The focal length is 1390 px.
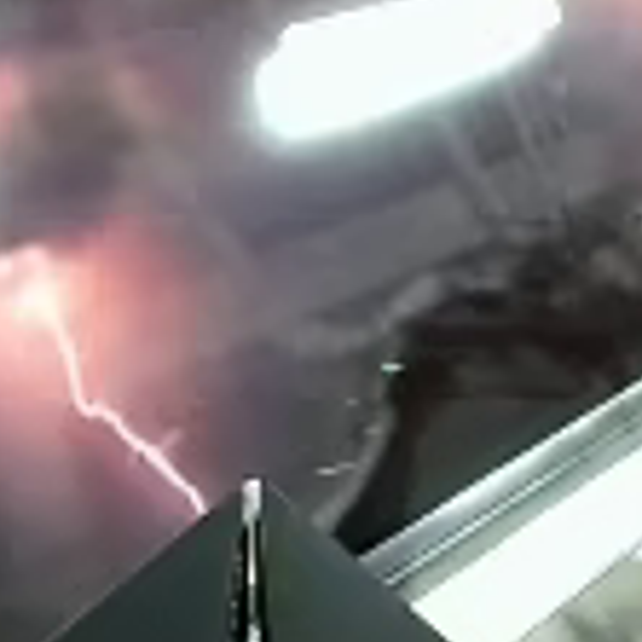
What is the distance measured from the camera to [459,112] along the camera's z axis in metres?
0.68

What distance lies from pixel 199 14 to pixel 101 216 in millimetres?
110

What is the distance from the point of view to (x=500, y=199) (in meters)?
0.69

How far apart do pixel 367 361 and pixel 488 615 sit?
0.12 m

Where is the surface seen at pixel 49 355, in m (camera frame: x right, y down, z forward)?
(-0.097, 0.012, 0.492)

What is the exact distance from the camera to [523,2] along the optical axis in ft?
2.40

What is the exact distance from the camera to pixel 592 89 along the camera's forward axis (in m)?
0.76

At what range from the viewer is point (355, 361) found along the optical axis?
0.59m

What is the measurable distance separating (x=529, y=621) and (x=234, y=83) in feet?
0.87

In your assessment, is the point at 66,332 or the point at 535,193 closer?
the point at 66,332

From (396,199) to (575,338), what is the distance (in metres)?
0.13

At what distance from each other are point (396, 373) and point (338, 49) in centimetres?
14.9

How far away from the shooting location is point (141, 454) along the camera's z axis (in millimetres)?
510

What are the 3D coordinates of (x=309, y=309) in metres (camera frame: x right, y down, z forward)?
(-0.005, -0.005, 0.583)

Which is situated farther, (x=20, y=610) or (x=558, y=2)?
(x=558, y=2)

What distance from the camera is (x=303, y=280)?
58.4cm

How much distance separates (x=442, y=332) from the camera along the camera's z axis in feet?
2.08

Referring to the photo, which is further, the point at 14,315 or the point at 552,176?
the point at 552,176

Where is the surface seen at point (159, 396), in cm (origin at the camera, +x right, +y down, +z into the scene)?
(-6.1, 2.8, 52.1)

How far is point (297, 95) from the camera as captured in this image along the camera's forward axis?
606mm

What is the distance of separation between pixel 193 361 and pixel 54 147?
9.7 cm
